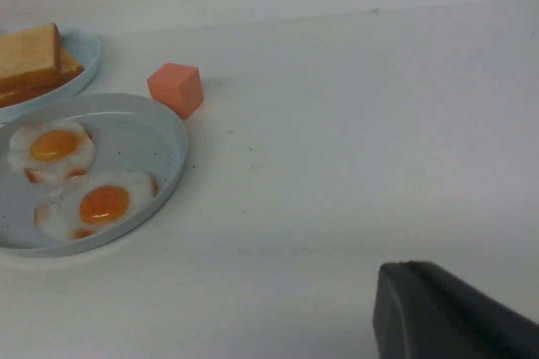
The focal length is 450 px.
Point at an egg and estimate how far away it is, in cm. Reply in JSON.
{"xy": [52, 146], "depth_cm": 39.3}
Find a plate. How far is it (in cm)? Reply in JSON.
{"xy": [136, 128], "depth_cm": 41.8}
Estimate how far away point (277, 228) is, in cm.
31.6
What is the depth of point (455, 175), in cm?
33.4
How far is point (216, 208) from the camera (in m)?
0.336
